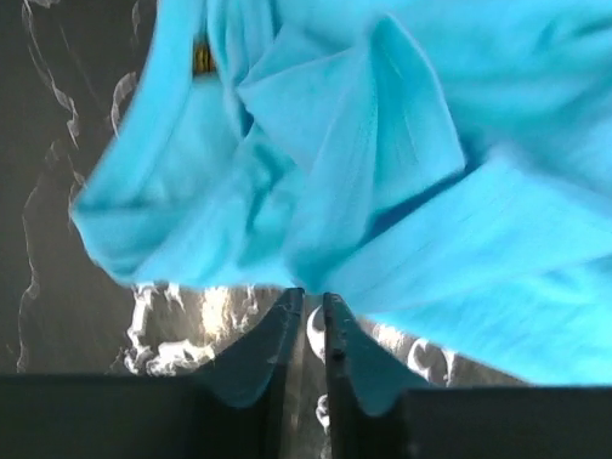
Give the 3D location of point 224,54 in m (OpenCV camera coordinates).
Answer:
(-0.035, -0.076, 0.209)

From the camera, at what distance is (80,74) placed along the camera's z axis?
0.223 metres

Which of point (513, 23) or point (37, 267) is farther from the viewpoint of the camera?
point (37, 267)

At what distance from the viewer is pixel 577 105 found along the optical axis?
188mm

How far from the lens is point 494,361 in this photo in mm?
230

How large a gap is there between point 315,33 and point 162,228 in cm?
11.3

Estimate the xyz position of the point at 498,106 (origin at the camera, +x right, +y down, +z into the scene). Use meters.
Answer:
(0.080, -0.051, 0.195)

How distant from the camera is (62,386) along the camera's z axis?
0.034 metres

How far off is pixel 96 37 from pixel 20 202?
9.0 centimetres

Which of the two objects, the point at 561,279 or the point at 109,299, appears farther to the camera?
the point at 109,299

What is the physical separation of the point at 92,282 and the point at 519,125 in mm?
217

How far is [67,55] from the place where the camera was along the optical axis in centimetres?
22.2

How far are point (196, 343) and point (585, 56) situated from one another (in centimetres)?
22.3

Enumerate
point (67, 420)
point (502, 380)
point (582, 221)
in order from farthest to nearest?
point (502, 380) → point (582, 221) → point (67, 420)

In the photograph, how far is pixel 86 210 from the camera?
224mm

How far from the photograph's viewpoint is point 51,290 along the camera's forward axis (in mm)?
249

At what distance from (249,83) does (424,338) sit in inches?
5.72

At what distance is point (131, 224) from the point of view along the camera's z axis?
0.223 metres

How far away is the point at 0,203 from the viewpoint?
24.1 cm

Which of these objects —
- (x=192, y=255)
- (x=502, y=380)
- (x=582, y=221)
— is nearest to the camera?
(x=582, y=221)

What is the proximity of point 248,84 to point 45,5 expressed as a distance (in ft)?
0.339

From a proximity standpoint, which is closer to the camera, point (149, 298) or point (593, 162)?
point (593, 162)

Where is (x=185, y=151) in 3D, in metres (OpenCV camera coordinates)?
(-0.056, -0.036, 0.224)
